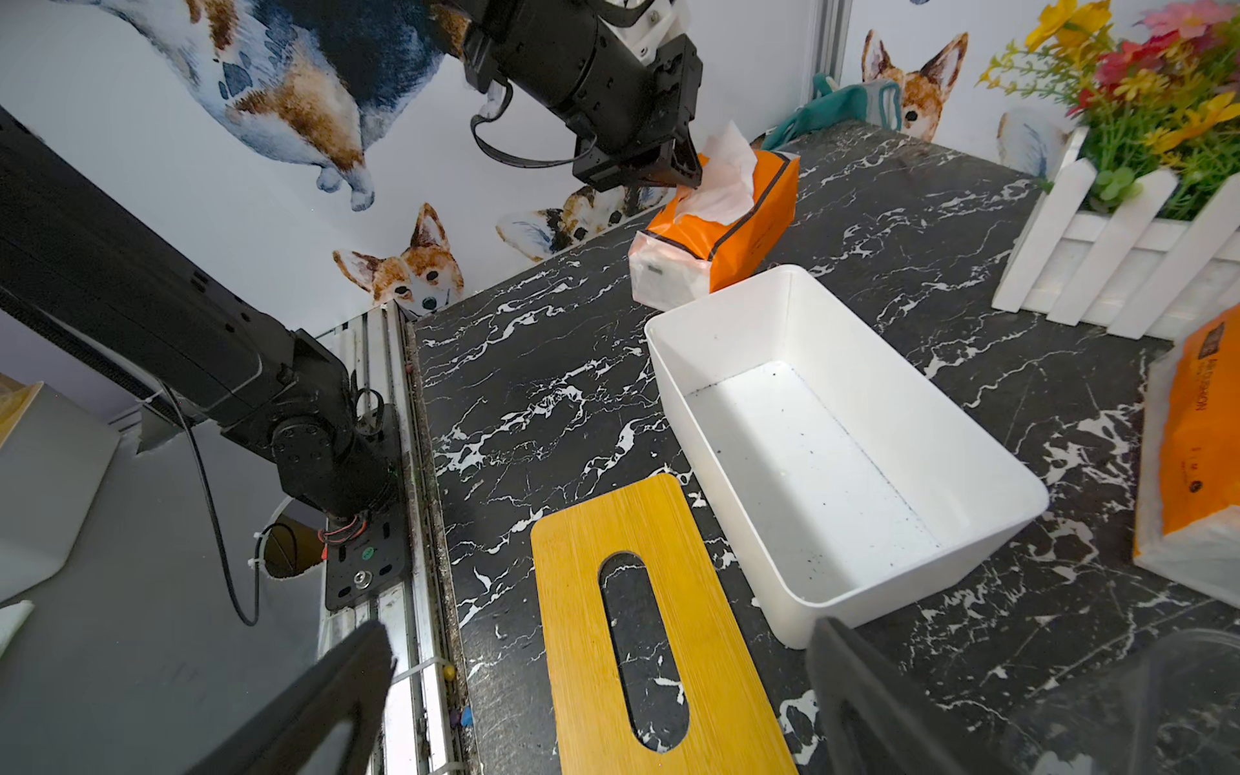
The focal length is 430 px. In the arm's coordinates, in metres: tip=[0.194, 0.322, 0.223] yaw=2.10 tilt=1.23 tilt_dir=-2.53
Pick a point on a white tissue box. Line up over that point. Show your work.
White tissue box: pixel (905, 402)
Where the gripper would land: (684, 758)
Gap right in the image ≈ 0.160 m
Gap up in the image ≈ 0.153 m
Image right, in the arm's axes = (cos(yaw), sin(yaw)) = (cos(2.10), sin(2.10)) = (-0.505, 0.863)
Image up, in the arm's axes = (-sin(yaw), cos(yaw)) = (-0.863, -0.505)
Move = gap right * image right + gap up * image up = 0.160 * (-0.505, 0.863) + 0.153 * (-0.863, -0.505) = (-0.213, 0.061) m
New position = tip + move = (0.194, 0.322) + (-0.213, 0.061) = (-0.019, 0.383) m
Length of the move = sqrt((-0.213)^2 + 0.061^2) = 0.222 m
Lined up before the move (within 0.02 m)? 0.222 >= 0.02, so no
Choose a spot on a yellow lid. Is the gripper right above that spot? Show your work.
Yellow lid: pixel (576, 605)
Where the gripper would land: (684, 758)
Gap right in the image ≈ -0.066 m
Gap up in the image ≈ 0.080 m
Image right, in the arm's axes = (cos(yaw), sin(yaw)) = (cos(2.10), sin(2.10)) = (-0.505, 0.863)
Image up, in the arm's axes = (-sin(yaw), cos(yaw)) = (-0.863, -0.505)
Move = gap right * image right + gap up * image up = -0.066 * (-0.505, 0.863) + 0.080 * (-0.863, -0.505) = (-0.036, -0.097) m
New position = tip + move = (0.194, 0.322) + (-0.036, -0.097) = (0.158, 0.225) m
Length of the move = sqrt((-0.036)^2 + (-0.097)^2) = 0.103 m
Lined up (within 0.02 m)? 0.103 >= 0.02, so no
